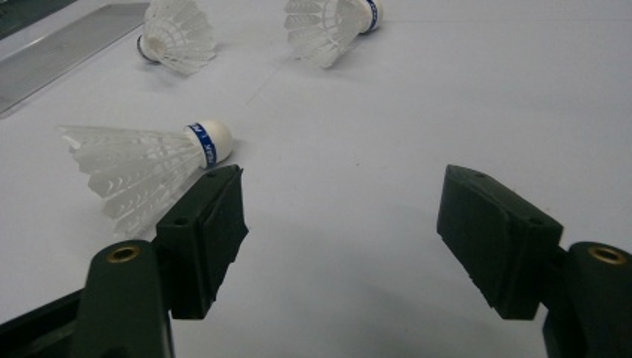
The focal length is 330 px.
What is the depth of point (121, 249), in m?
0.067
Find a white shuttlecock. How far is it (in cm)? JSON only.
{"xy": [140, 163], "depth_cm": 15.0}
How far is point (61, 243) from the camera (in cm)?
17.2
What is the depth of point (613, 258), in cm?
6.2
